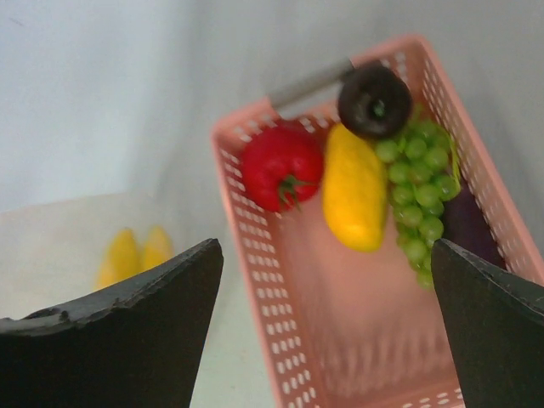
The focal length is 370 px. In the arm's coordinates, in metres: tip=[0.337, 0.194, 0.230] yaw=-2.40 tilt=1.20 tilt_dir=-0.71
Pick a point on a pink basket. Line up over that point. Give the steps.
Pink basket: pixel (364, 332)
Where the gripper would land: (392, 286)
Gap right in the image ≈ -0.028 m
Gap up in the image ≈ -0.041 m
Image right, in the arm's axes = (cos(yaw), sin(yaw)) = (cos(-2.40), sin(-2.40)) = (-0.737, -0.675)
Image up, in the arm's axes = (-sin(yaw), cos(yaw)) = (0.675, -0.737)
Move = gap right × image right + gap up × image up = -0.028 × (-0.737, -0.675) + (-0.041) × (0.675, -0.737) = (-0.007, 0.049) m
Target = tip + move = (0.337, 0.194) + (-0.007, 0.049) = (0.330, 0.243) m
Length of the move = √((-0.007)² + 0.049²) = 0.049 m
Already lined up (within 0.02 m)? 0.049 ≥ 0.02, so no
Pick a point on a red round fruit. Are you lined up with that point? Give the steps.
Red round fruit: pixel (281, 166)
Where the gripper would land: (392, 286)
Gap right in the image ≈ -0.084 m
Gap up in the image ≈ 0.101 m
Image right, in the arm's axes = (cos(yaw), sin(yaw)) = (cos(-2.40), sin(-2.40)) = (-0.737, -0.675)
Image up, in the arm's axes = (-sin(yaw), cos(yaw)) = (0.675, -0.737)
Move = gap right × image right + gap up × image up = -0.084 × (-0.737, -0.675) + 0.101 × (0.675, -0.737) = (0.130, -0.018) m
Target = tip + move = (0.337, 0.194) + (0.130, -0.018) = (0.467, 0.176) m
Length of the move = √(0.130² + (-0.018)²) = 0.131 m
Lined up (within 0.02 m)? 0.131 ≥ 0.02, so no
